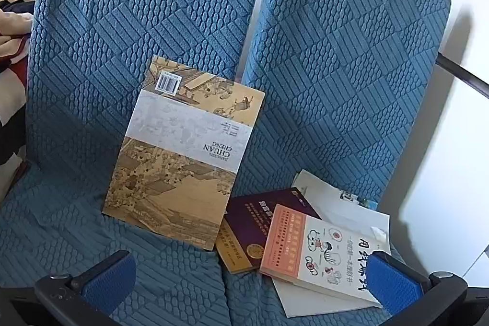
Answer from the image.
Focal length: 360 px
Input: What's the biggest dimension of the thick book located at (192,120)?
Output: Approximately 26.7cm
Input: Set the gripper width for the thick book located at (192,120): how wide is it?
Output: Approximately 18.8cm
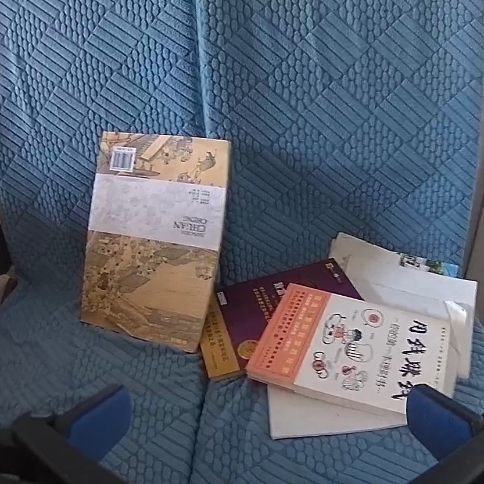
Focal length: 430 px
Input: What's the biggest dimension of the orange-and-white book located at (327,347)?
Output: Approximately 22.4cm
